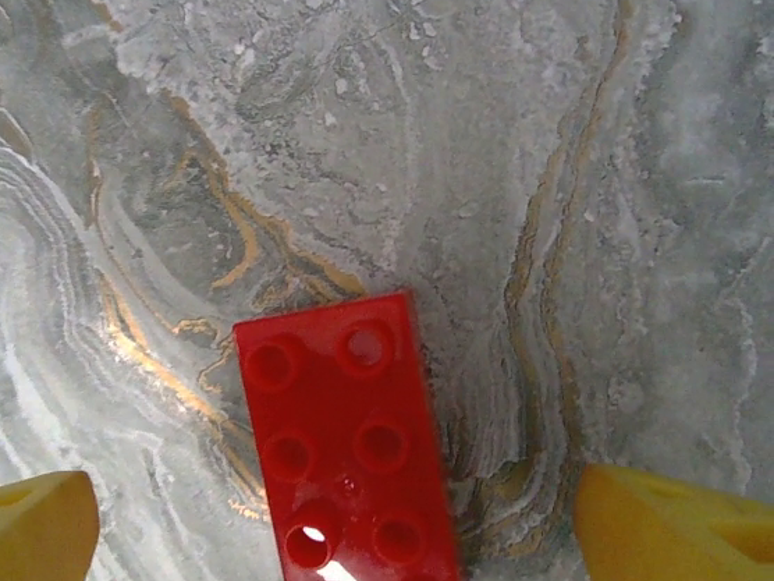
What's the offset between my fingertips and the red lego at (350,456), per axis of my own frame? right: 0.2 centimetres; up: 0.5 centimetres; forward: 0.3 centimetres
